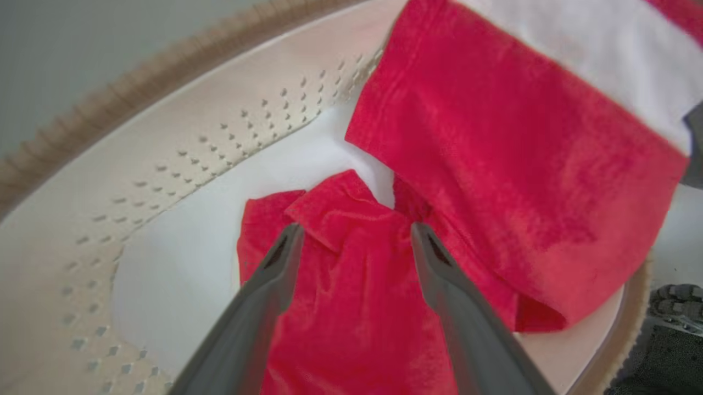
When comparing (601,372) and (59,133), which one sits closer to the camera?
(59,133)

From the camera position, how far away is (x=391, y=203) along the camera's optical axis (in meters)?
0.208

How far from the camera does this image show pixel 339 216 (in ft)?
0.594

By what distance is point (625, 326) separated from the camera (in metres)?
0.134

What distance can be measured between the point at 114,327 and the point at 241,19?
186 mm

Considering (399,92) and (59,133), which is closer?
(59,133)

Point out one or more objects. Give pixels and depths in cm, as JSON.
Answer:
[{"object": "red clothing", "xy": [495, 164], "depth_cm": 14.1}, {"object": "perforated basket wall", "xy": [165, 164], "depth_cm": 14.5}]

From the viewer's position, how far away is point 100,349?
0.140 meters

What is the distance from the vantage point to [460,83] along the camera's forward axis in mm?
140

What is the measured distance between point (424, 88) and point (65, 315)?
225 millimetres

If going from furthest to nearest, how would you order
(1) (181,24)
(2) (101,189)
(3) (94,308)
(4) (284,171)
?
(1) (181,24), (4) (284,171), (3) (94,308), (2) (101,189)

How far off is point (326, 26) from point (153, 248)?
0.596 feet

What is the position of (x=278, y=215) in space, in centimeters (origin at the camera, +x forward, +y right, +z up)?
(19.3, -5.3, -0.4)

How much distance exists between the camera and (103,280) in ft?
0.516

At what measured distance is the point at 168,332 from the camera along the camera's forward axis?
0.178 m

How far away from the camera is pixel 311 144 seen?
0.725ft

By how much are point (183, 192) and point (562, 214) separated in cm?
23.1

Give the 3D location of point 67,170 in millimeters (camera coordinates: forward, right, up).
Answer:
(101, -114, 15)
